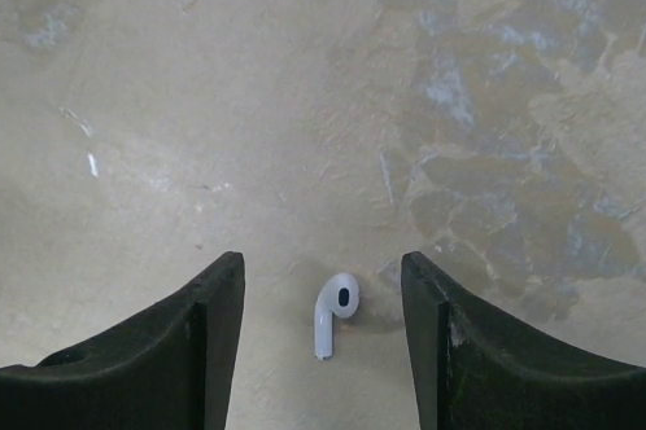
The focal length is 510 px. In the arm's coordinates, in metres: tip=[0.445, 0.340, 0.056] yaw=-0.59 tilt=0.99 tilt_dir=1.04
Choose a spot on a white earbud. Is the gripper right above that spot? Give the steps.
White earbud: at (339, 295)
Going straight down, the gripper lands at: (332, 261)
Gap right in the picture ≈ 0.003 m
Gap up in the picture ≈ -0.013 m
Picture right, in the arm's axes = (cos(yaw), sin(yaw)) = (cos(-0.59), sin(-0.59)) = (0.831, -0.556)
Picture up, in the arm's axes = (-sin(yaw), cos(yaw)) = (0.556, 0.831)
Move = gap right × picture right + gap up × picture up = 0.003 × (0.831, -0.556) + (-0.013) × (0.556, 0.831) = (-0.005, -0.012) m
New position = tip + move = (0.445, 0.340) + (-0.005, -0.012) = (0.440, 0.328) m
Distance to move = √((-0.005)² + (-0.012)²) = 0.013 m
Lined up (within 0.02 m)? 0.013 < 0.02, so yes
